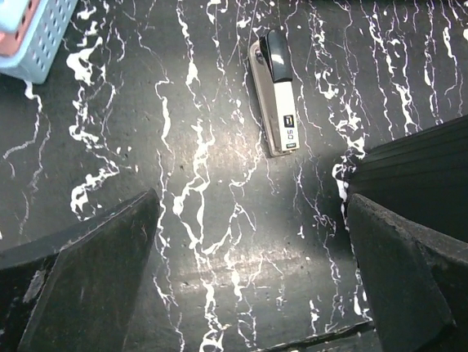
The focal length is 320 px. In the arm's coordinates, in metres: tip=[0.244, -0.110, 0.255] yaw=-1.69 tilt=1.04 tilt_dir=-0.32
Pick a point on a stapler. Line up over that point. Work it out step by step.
Stapler: at (269, 58)
Where the gripper would land: (191, 201)
Gap right in the image ~ 0.079 m
Gap up in the image ~ 0.165 m
Image right, in the arm's axes = (cos(yaw), sin(yaw)) = (cos(-1.69), sin(-1.69)) = (-0.119, -0.993)
Image up, in the arm's axes = (-sin(yaw), cos(yaw)) = (0.993, -0.119)
Move = gap right * image right + gap up * image up = 0.079 * (-0.119, -0.993) + 0.165 * (0.993, -0.119) = (0.154, -0.098) m
Target = tip + move = (0.244, -0.110) + (0.154, -0.098) = (0.398, -0.208) m
Distance to move = sqrt(0.154**2 + (-0.098)**2) = 0.183 m
Already lined up (within 0.02 m)? 0.183 >= 0.02, so no
